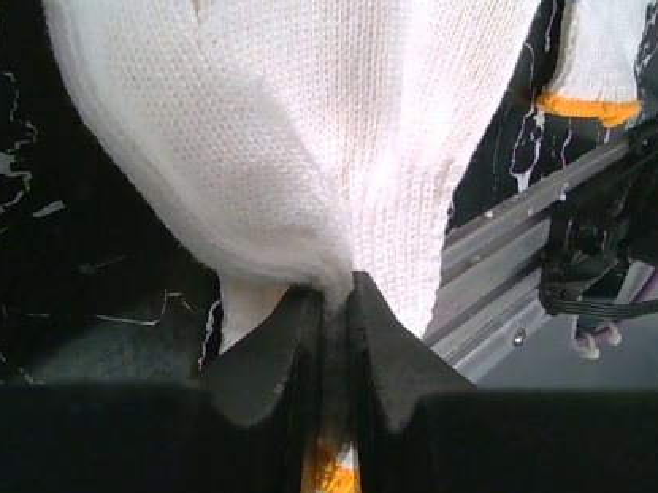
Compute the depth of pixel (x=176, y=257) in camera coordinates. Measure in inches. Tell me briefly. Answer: Around 6.0 in.
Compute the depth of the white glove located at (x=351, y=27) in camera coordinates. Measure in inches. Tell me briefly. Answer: Around 5.6 in.
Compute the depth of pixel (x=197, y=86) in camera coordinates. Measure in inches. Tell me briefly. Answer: Around 4.8 in.
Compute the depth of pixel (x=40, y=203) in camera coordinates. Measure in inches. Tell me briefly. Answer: Around 4.8 in.
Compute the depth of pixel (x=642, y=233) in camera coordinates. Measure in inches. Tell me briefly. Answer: Around 14.0 in.
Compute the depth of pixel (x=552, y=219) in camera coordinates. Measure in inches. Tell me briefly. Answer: Around 12.3 in.
